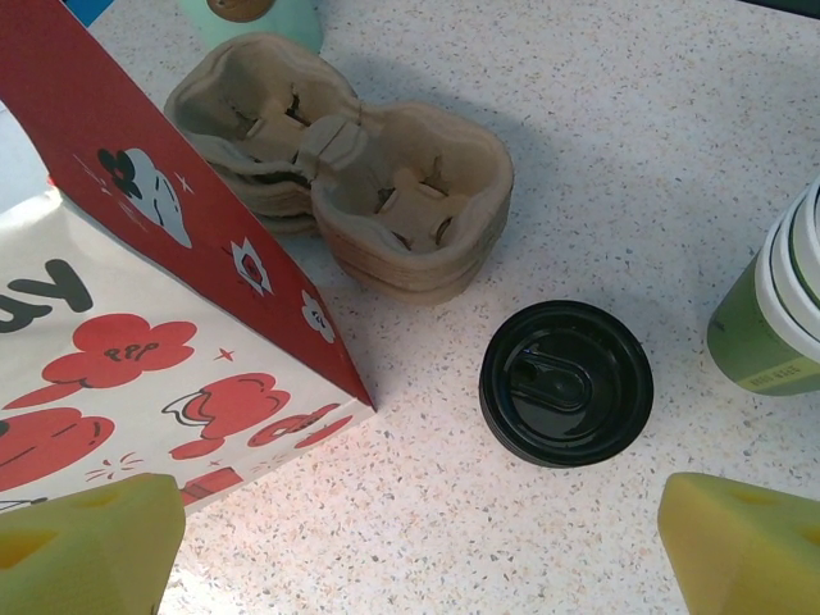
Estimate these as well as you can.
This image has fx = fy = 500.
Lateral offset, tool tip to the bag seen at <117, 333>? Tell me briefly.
Should be 8.1 cm left.
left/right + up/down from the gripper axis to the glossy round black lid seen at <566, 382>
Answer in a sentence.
The gripper should go 8.5 cm right and 8.8 cm down.
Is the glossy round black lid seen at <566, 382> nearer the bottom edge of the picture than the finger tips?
No.
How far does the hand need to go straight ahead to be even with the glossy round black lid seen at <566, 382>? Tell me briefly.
About 16.8 cm.
